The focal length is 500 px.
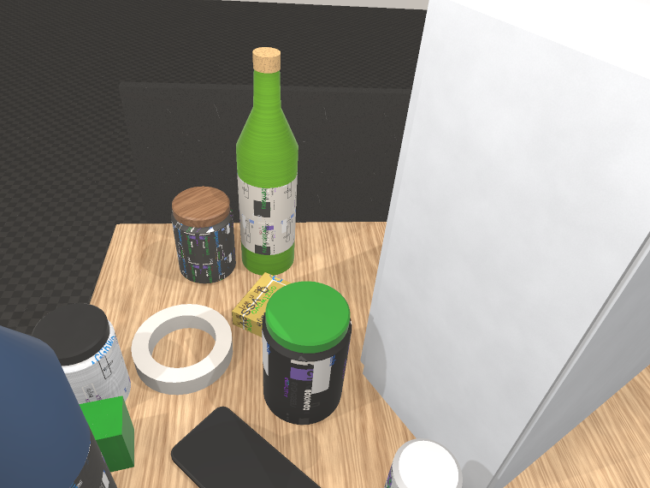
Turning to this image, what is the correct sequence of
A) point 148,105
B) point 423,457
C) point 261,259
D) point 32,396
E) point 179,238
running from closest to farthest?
point 32,396 < point 423,457 < point 179,238 < point 261,259 < point 148,105

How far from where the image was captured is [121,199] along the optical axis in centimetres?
217.5

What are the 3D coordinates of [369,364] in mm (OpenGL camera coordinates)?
(51, -137, -571)

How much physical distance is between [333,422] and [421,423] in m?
0.095

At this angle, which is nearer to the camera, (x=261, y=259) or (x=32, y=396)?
(x=32, y=396)

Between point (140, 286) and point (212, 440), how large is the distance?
25.4 cm

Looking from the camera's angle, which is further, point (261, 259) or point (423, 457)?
point (261, 259)

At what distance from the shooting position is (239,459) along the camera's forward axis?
0.500m

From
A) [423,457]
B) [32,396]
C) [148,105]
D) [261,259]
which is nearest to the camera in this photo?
[32,396]

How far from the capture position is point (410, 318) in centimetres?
47.2

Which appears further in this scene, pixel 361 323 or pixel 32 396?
pixel 361 323

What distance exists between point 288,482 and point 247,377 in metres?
0.132

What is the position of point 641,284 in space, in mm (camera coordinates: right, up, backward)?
(196, -25, -309)

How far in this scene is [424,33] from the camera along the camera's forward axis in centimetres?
35.1

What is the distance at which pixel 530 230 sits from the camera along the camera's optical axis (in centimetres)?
32.2

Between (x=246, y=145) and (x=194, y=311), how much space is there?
0.694ft

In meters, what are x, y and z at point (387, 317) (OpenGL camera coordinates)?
(0.063, -0.074, -0.505)

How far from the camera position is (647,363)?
2.018 ft

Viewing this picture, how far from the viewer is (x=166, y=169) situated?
0.936 meters

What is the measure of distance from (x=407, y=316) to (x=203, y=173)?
60.3 centimetres

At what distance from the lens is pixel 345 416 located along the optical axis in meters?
0.552

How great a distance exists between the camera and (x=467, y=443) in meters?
0.461

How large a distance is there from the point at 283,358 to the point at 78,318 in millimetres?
203
